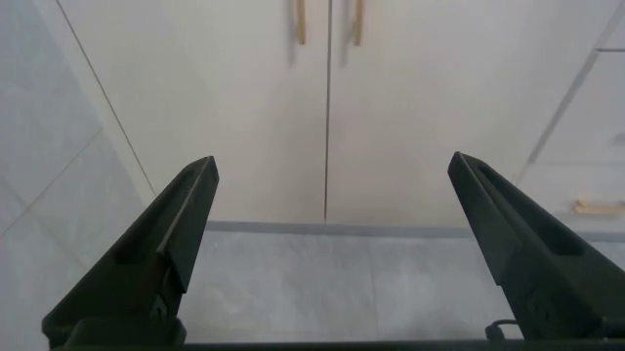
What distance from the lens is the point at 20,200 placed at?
462 mm

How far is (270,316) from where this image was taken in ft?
2.40

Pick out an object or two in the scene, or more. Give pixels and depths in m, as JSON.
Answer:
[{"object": "double cabinet doors", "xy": [327, 97], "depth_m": 0.546}]

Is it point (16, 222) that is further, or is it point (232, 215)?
point (232, 215)

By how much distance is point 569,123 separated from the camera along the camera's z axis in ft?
1.81

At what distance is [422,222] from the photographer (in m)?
0.76

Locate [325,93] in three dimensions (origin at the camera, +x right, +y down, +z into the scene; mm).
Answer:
(30, -148, 539)

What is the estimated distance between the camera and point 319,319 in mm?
725

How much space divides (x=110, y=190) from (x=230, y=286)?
35.1 centimetres

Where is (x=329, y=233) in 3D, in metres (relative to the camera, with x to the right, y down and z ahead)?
(0.059, 0.150, 0.888)

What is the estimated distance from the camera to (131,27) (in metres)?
0.48

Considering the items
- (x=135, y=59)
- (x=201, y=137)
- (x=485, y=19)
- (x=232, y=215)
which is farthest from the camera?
(x=232, y=215)

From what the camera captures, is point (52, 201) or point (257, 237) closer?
point (52, 201)

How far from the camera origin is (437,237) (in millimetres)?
876

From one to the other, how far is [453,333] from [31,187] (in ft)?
2.77

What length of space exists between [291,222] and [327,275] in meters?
0.17

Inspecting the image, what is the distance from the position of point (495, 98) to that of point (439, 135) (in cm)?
10.6

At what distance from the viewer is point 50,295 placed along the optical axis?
510mm
